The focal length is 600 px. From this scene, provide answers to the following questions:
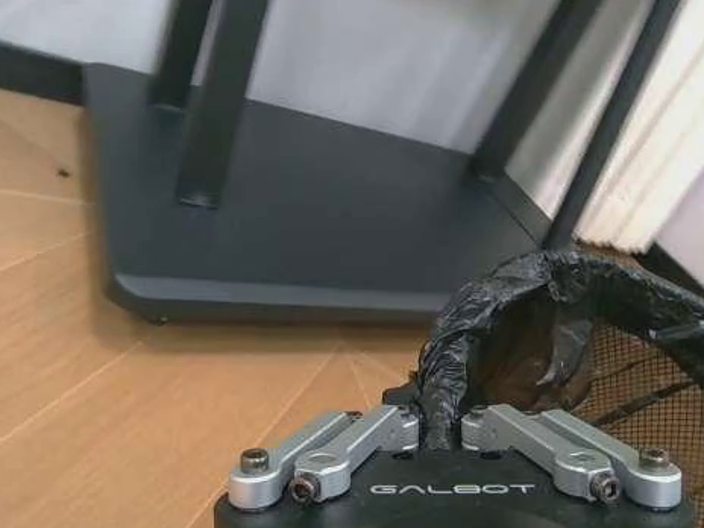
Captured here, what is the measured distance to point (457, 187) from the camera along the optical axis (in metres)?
0.93

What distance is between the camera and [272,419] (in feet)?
1.76

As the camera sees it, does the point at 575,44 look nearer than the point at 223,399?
No

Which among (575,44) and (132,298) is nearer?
(132,298)

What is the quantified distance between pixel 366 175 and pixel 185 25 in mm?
291

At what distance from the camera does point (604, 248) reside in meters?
1.20

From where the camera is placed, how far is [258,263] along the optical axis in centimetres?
56.6

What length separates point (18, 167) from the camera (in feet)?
2.25

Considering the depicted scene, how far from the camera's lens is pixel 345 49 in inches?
35.89

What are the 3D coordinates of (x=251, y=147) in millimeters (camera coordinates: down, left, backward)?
(-142, 122, -747)

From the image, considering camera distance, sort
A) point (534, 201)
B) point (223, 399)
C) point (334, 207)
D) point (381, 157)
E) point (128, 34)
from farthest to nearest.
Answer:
1. point (534, 201)
2. point (381, 157)
3. point (128, 34)
4. point (334, 207)
5. point (223, 399)

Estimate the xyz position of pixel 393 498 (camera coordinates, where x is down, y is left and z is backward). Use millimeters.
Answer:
(58, -11, -148)

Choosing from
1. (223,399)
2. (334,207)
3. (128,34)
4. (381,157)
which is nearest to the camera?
(223,399)

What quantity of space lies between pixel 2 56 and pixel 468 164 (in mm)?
698

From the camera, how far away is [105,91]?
0.71m

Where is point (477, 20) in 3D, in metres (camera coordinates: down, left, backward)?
(-0.395, -0.204, -0.951)

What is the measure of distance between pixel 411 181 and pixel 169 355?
1.512 feet

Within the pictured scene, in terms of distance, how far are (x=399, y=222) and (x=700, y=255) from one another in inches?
29.89

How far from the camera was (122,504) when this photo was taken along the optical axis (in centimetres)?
42.7

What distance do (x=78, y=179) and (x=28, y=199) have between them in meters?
0.07

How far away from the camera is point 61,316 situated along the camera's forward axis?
541 millimetres

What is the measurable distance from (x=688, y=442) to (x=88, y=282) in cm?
52.1

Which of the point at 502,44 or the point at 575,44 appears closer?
the point at 575,44
